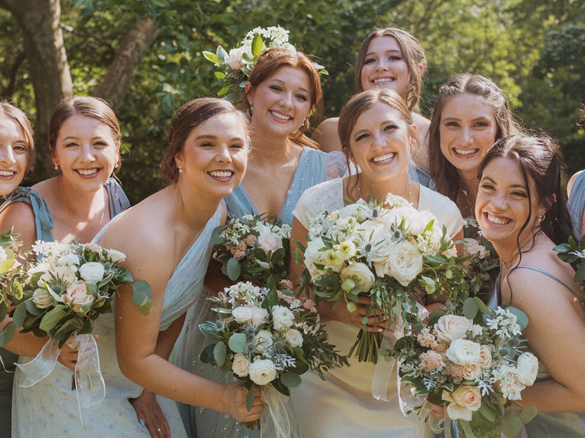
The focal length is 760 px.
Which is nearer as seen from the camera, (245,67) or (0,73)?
(245,67)

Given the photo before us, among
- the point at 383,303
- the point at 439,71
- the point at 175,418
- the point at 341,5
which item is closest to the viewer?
the point at 383,303

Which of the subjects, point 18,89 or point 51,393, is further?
point 18,89

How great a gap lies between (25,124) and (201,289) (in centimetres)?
137

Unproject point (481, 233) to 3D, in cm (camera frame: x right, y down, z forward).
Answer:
(103, 8, 413)

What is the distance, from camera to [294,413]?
13.3 feet

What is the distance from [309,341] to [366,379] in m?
0.60

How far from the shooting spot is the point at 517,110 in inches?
918

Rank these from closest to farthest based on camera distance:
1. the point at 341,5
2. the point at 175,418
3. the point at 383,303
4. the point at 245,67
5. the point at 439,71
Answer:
1. the point at 383,303
2. the point at 175,418
3. the point at 245,67
4. the point at 341,5
5. the point at 439,71

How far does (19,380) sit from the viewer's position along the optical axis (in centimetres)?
396

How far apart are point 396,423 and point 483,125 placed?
6.35ft

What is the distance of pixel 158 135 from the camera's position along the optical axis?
1455cm

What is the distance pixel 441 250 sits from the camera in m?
3.51

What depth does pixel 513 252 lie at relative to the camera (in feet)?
12.2

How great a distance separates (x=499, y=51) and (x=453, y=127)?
1888cm

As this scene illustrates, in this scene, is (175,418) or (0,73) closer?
(175,418)

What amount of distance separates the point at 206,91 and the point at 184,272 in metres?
4.70

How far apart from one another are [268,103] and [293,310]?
173 centimetres

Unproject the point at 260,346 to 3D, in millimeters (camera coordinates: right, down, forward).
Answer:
(-144, 579, 3404)

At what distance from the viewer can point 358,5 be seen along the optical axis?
51.7 feet

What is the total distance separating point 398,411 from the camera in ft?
12.8

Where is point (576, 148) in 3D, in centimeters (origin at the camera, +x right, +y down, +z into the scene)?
(762, -190, 2043)

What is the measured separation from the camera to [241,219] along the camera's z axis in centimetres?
429
